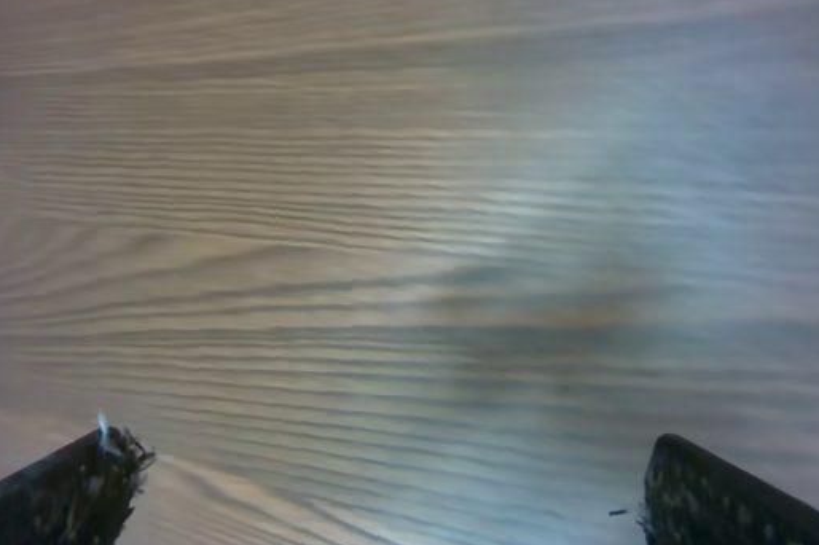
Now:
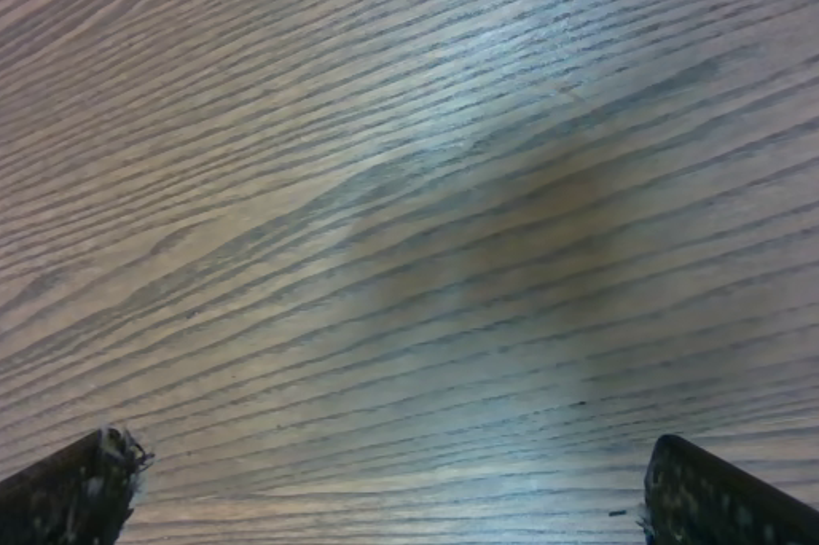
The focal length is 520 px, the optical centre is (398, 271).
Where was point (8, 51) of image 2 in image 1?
[579, 49]
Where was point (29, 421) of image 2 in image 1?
[366, 399]
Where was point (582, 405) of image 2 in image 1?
out of view
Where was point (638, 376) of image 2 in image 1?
out of view
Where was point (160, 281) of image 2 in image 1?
[629, 326]
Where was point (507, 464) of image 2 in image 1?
out of view
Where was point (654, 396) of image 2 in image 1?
out of view
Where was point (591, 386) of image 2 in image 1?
out of view
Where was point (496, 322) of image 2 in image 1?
out of view
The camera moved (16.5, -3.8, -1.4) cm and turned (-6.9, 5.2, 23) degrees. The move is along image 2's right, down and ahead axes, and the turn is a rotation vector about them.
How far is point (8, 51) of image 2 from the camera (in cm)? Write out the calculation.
Match in image 1: (579, 49)
Lens distortion: small
Without the rotation = (579, 49) rotated by (6.9, -5.2, -23) degrees = (422, -70)
Shift in x = 422 − 8 = 414 px
Pixels from centre = 422 − 398 = 24 px
Depth = (focal length × move right − pixels from centre × move ahead) ÷ shift = (520 × 16.5 − 24 × (-1.4)) ÷ 414 = (8580 − (-33.6)) ÷ 414 = 8613.6 ÷ 414 = 20.8 cm
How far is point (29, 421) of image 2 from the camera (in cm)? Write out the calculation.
Match in image 1: (366, 399)
Lens distortion: small
Without the rotation = (366, 399) rotated by (6.9, -5.2, -23) degrees = (360, 348)
Shift in x = 360 − 29 = 331 px
Pixels from centre = 360 − 398 = -38 px
Depth = (focal length × move right − pixels from centre × move ahead) ÷ shift = (520 × 16.5 − (-38) × (-1.4)) ÷ 331 = (8580 − 53.2) ÷ 331 = 8526.8 ÷ 331 = 25.8 cm
